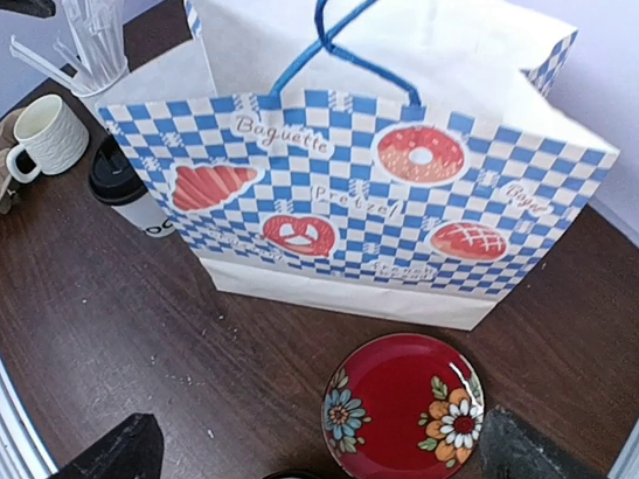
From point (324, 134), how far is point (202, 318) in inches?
11.23

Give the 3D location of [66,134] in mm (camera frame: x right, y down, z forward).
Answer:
(-367, -149, 480)

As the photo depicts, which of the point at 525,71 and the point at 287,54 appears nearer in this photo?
the point at 525,71

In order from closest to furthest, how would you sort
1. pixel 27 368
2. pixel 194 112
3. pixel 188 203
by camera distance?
pixel 194 112, pixel 188 203, pixel 27 368

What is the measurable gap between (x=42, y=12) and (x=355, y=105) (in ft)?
0.797

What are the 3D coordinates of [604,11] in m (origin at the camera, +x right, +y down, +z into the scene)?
(0.308, -0.243, 0.299)

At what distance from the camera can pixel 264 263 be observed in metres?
0.337

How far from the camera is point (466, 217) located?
0.752ft

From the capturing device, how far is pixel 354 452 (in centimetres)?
33.7

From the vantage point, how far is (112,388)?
1.237 feet

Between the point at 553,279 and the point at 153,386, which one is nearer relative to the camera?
the point at 153,386

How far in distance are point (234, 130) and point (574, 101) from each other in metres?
0.436

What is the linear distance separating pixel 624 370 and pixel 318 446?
0.363 m

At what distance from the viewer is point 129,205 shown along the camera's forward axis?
0.367 m

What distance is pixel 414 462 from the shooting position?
33.1cm

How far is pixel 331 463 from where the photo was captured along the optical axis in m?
0.342

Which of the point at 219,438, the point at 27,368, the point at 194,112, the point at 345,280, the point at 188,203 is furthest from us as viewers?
the point at 27,368

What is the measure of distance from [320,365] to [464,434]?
160 millimetres

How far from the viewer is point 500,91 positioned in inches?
10.47

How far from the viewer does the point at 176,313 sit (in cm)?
41.5

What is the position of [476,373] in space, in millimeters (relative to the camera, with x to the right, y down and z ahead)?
(161, 138, 371)

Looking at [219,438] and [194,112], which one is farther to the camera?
[219,438]

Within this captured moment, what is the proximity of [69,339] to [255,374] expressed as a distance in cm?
23.6
